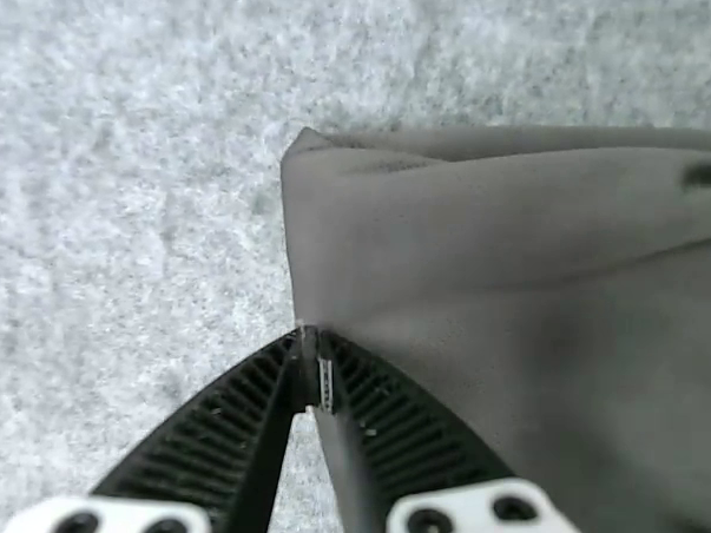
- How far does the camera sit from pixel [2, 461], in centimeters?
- 17.0 centimeters
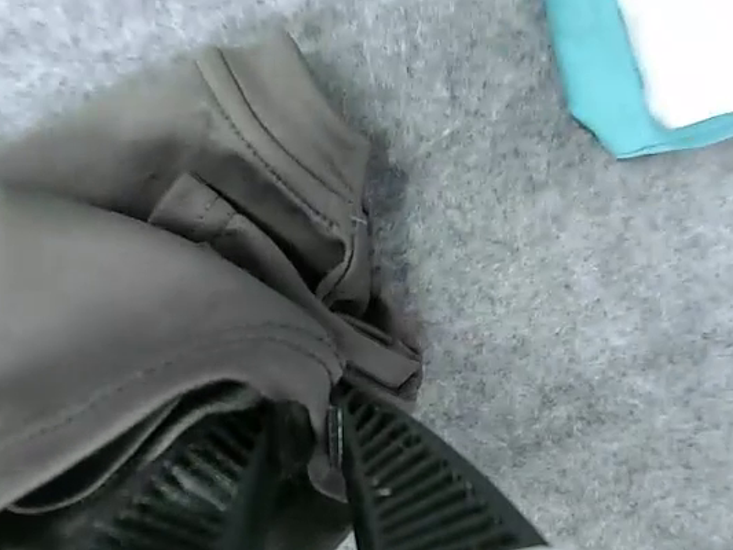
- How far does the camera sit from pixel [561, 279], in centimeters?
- 21.8 centimeters
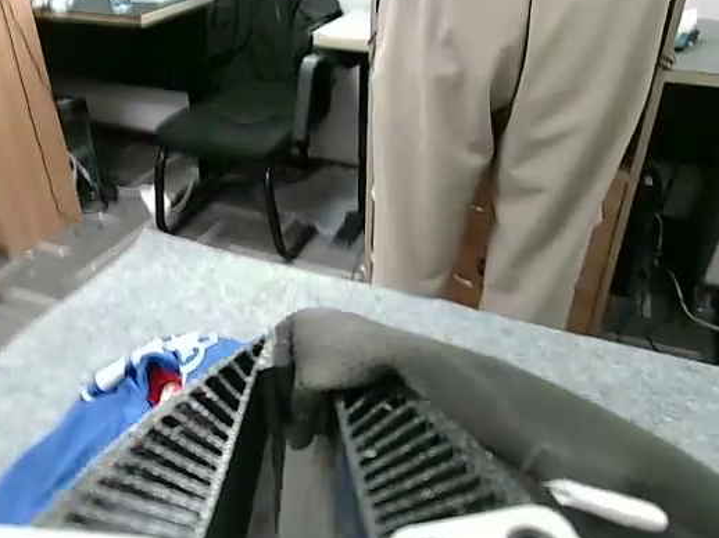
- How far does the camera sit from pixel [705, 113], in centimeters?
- 143.6 centimeters
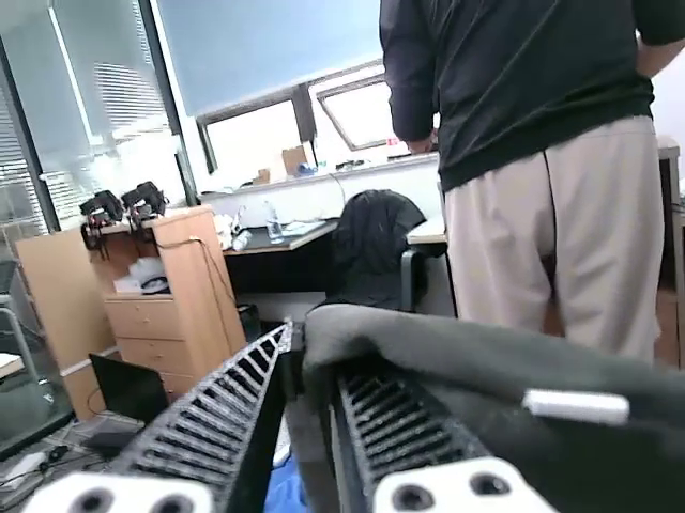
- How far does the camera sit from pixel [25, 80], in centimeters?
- 223.2 centimeters
